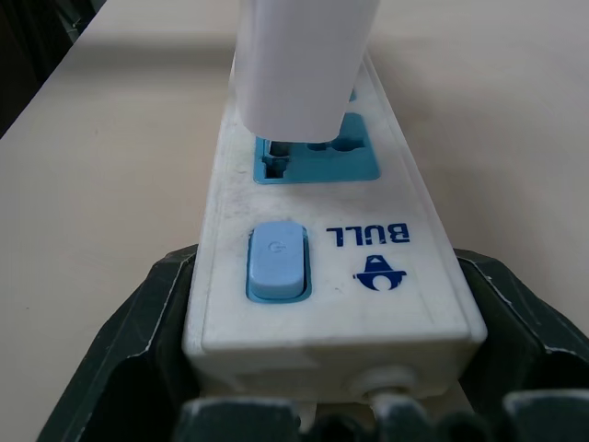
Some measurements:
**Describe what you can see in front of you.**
A white BULL power strip with a blue switch and blue socket panels lies between dark gripper jaws. A plain white block, which looks like a charger, sits over one of the sockets. The surface around it is a pale beige, with a dark area in the upper left corner.

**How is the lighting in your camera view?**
Soft and somewhat dim

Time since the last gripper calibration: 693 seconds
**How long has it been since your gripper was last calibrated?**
It has been 693 seconds since my gripper was last calibrated.

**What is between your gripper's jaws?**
A white power strip

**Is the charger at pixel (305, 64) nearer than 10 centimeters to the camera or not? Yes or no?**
yes

